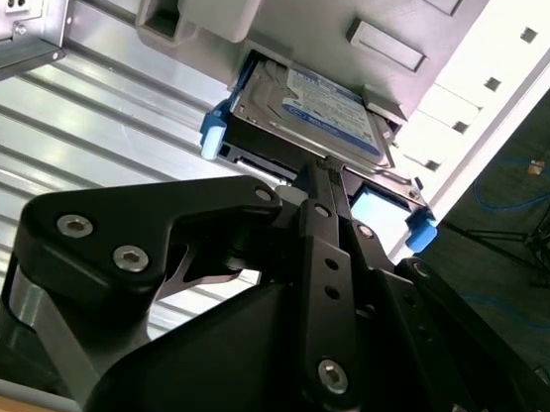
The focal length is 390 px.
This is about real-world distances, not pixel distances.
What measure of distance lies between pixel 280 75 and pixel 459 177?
200mm

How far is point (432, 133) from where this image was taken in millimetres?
326

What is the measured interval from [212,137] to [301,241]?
8.0cm

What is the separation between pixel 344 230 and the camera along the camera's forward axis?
0.413 ft

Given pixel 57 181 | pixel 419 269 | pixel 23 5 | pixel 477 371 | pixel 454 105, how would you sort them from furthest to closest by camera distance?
pixel 57 181 → pixel 454 105 → pixel 23 5 → pixel 419 269 → pixel 477 371

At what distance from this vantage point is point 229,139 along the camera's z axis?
174mm

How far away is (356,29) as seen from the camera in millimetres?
271

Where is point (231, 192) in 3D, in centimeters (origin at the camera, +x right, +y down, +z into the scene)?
(-1.2, -0.4, 10.9)

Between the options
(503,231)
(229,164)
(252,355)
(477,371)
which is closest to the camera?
(252,355)

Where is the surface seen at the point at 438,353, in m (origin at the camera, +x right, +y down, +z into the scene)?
(0.033, 0.030, 0.078)

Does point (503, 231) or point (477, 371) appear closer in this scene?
point (477, 371)

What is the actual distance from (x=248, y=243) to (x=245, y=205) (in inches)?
0.46

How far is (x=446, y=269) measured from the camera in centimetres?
140.6

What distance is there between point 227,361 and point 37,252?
4.0cm

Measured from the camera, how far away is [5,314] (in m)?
0.084

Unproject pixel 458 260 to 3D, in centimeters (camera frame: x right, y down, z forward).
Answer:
(65.8, 19.7, 137.7)

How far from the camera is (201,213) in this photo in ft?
0.317

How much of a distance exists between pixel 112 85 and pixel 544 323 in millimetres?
1767

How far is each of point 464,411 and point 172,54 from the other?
0.992ft

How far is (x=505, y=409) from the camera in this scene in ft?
0.271

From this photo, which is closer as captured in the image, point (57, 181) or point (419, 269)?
point (419, 269)

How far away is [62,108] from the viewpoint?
33.8 centimetres

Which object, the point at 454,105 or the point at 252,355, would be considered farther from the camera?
the point at 454,105
